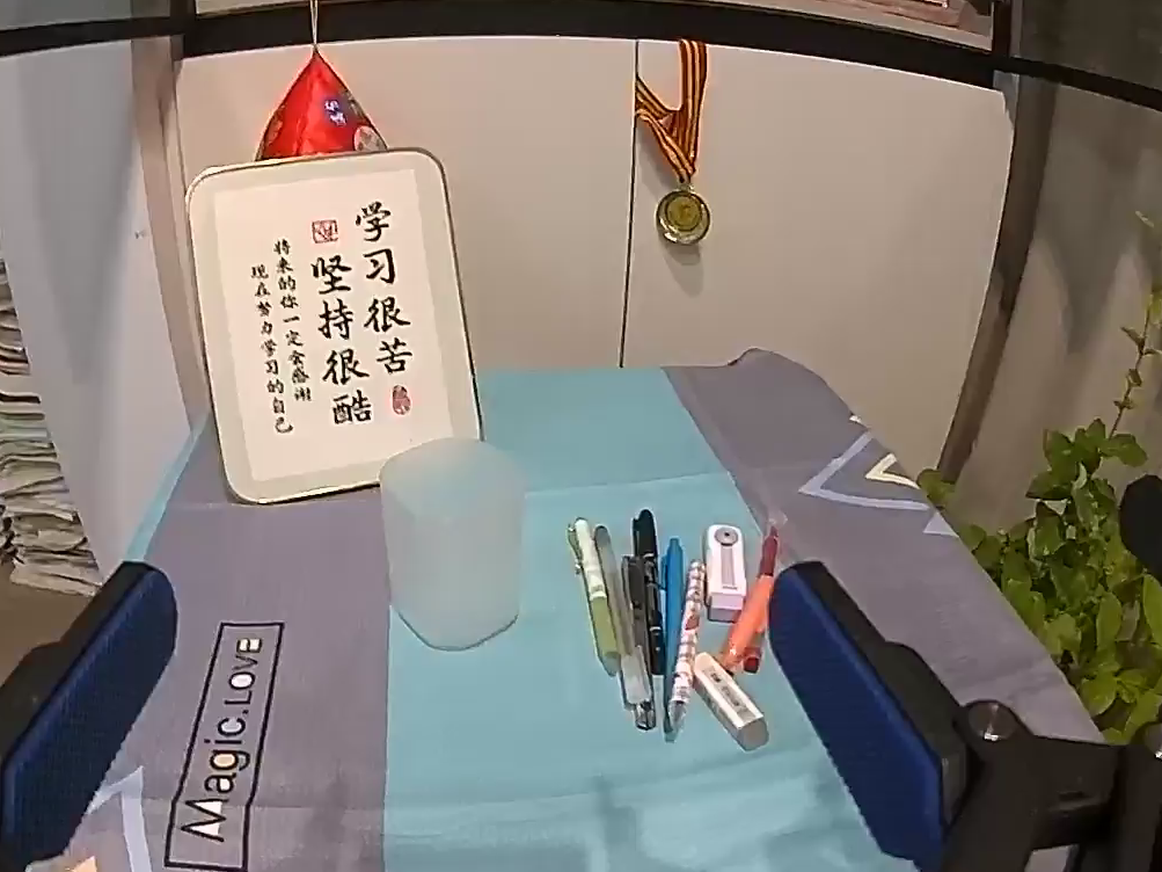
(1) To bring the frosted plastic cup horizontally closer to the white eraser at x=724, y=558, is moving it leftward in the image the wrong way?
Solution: yes
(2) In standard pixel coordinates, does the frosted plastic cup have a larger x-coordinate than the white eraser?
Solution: no
